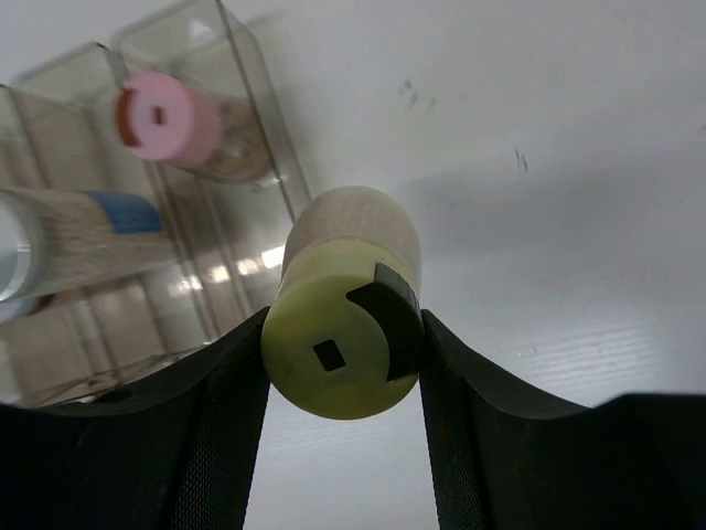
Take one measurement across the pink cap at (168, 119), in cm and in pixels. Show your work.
Real size ≈ 4.4 cm
Edge pixels: (149, 159), (186, 85)
Size in pixels = √((186 - 149)² + (159 - 85)²) = 83 px
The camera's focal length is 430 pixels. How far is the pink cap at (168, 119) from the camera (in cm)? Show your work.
Depth = focal length · real size / size in pixels = 430 · 4.4 / 83 = 22.8 cm
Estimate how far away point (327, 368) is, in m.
0.120
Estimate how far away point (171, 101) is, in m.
0.225
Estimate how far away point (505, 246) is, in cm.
31.7
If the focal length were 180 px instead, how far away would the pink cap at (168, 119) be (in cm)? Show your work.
Depth = focal length · real size / size in pixels = 180 · 4.4 / 83 = 9.5 cm
